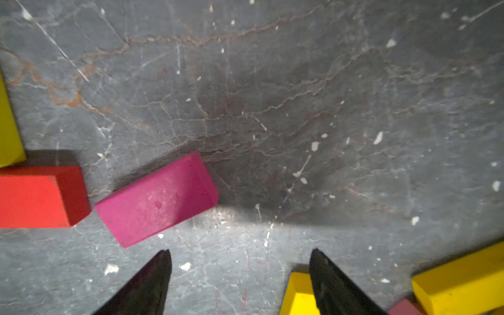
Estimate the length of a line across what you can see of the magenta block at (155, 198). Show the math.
Actual span ≈ 2.8 cm
Endpoints: (145, 177), (170, 227)
Span in pixels = √((170 − 145)² + (227 − 177)²) = 56 px
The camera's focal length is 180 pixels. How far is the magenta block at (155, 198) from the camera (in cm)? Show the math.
Depth = focal length × actual span / span in pixels = 180 × 2.8 / 56 = 9.0 cm
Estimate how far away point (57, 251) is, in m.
0.12
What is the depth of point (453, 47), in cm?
9.0
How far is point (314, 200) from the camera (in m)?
0.11
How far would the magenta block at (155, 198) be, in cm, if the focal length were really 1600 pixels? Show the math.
Depth = focal length × actual span / span in pixels = 1600 × 2.8 / 56 = 80.0 cm
